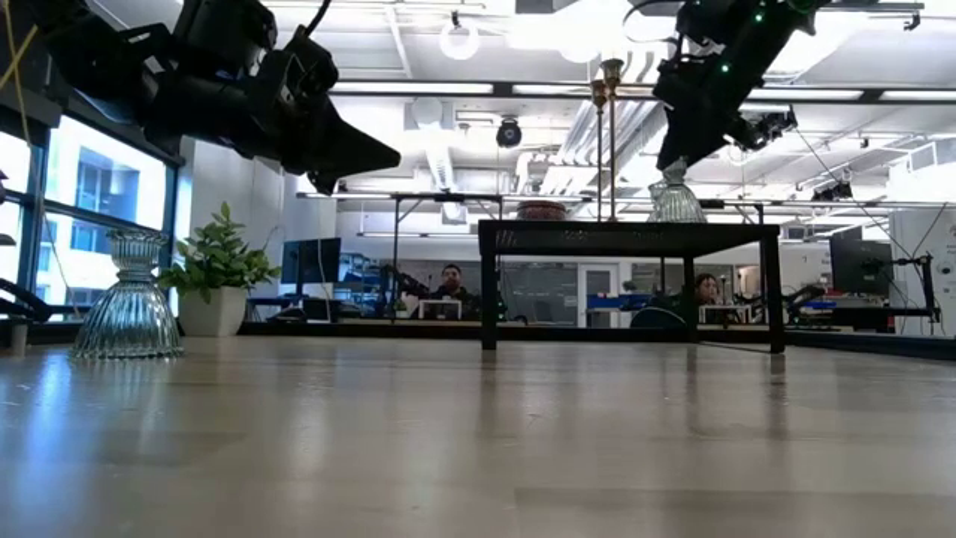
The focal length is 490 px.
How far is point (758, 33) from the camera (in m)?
0.546
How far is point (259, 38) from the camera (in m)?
0.450
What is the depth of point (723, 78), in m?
0.572
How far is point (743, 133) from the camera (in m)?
0.633
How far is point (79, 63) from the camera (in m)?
0.381
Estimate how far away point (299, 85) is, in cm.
42.8
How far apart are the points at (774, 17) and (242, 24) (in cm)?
54.7
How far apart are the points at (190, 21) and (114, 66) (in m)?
0.081
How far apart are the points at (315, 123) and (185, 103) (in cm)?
11.3
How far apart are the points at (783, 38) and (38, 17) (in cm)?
71.6
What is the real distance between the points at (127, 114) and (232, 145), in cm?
9.5
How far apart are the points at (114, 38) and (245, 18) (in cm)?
10.2
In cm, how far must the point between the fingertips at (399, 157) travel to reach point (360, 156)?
3.5
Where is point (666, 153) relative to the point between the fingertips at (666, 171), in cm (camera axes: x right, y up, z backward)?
-1.1, 1.7, 2.9
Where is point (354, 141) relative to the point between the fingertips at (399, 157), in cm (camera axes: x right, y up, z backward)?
-3.7, 1.1, 1.3
